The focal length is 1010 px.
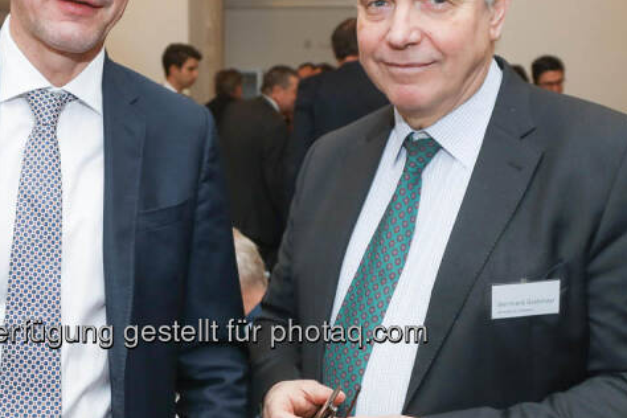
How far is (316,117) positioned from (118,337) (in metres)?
4.28

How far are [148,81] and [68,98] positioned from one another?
0.21m

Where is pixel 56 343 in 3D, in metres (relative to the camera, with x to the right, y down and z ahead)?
(-0.36, 0.19, 1.39)

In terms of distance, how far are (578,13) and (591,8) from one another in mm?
124

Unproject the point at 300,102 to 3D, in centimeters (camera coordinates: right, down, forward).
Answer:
(-8, -60, 573)

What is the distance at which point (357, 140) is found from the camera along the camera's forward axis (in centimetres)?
180

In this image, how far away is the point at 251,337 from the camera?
1758 mm

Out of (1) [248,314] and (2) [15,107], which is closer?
(2) [15,107]

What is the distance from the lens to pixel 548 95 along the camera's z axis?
165 centimetres

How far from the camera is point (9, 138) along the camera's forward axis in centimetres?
146

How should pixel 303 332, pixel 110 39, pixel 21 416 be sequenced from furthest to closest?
1. pixel 110 39
2. pixel 303 332
3. pixel 21 416

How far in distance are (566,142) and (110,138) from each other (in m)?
0.67

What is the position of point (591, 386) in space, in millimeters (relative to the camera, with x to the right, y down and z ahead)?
(383, 248, 1460)

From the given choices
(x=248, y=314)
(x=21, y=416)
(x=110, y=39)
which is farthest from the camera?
(x=110, y=39)

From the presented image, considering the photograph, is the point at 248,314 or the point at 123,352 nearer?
the point at 123,352

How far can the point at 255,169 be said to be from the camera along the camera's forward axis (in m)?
6.87

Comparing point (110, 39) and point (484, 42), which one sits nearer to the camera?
point (484, 42)

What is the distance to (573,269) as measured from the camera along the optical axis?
1.49 meters

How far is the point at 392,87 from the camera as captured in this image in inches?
62.1

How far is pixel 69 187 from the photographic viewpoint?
57.6 inches

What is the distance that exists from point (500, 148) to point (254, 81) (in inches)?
420

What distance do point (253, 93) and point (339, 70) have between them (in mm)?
6535

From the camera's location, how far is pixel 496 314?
1.47 m
